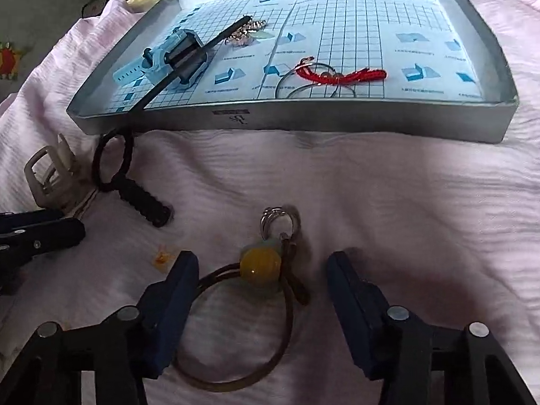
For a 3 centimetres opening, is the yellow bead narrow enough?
Yes.

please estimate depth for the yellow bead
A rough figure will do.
11 centimetres.

